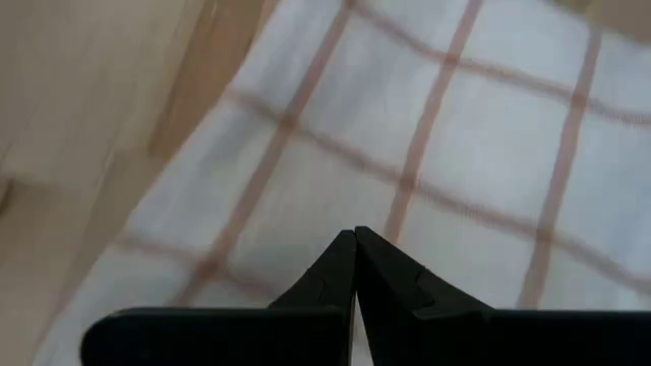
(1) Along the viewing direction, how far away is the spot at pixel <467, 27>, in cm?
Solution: 17.2 cm
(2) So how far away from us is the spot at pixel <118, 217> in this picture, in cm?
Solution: 13.7 cm
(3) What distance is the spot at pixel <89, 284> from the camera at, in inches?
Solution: 5.0 in
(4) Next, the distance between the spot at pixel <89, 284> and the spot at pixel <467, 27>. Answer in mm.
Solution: 212 mm
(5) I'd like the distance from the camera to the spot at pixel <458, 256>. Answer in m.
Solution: 0.143 m
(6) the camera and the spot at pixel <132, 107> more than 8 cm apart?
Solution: Yep
